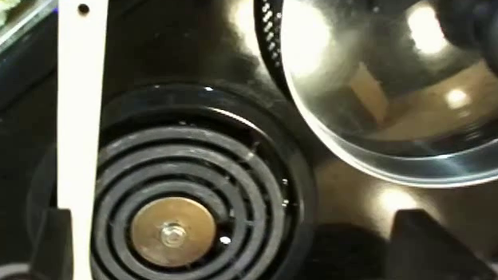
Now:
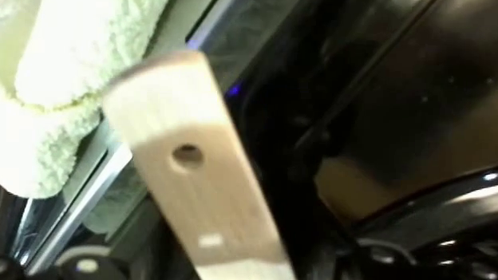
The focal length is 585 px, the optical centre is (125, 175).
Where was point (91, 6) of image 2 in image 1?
out of view
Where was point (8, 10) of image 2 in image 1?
out of view
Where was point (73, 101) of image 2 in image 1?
out of view
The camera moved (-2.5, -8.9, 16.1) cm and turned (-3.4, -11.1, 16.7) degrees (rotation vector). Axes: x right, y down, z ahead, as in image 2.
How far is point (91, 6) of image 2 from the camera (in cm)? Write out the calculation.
Match in image 1: out of view, so can't triangulate
Depth by eye ~ 20.3 cm
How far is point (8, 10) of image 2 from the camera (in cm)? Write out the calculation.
Match in image 1: out of view, so can't triangulate
Depth by eye ~ 32.3 cm
